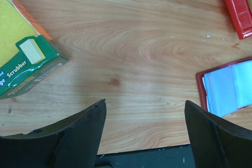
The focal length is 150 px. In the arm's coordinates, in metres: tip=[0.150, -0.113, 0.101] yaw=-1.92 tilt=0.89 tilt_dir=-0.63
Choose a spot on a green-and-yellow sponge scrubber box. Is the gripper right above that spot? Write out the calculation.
Green-and-yellow sponge scrubber box: pixel (16, 56)
Spot straight below the gripper: (124, 93)
Offset right in the picture: about -0.114 m
Offset up in the picture: about 0.042 m
Picture right, in the arm's axes = (cos(yaw), sin(yaw)) = (cos(-1.92), sin(-1.92)) = (-0.342, -0.940)
Picture up, in the arm's axes = (-sin(yaw), cos(yaw)) = (0.940, -0.342)
Move = offset right * picture right + offset up * picture up = -0.114 * (-0.342, -0.940) + 0.042 * (0.940, -0.342) = (0.078, 0.093) m
Target = tip + move = (0.150, -0.113) + (0.078, 0.093) = (0.228, -0.020) m
Length of the move = sqrt(0.078^2 + 0.093^2) = 0.121 m
Lined up (within 0.02 m)? 0.121 >= 0.02, so no
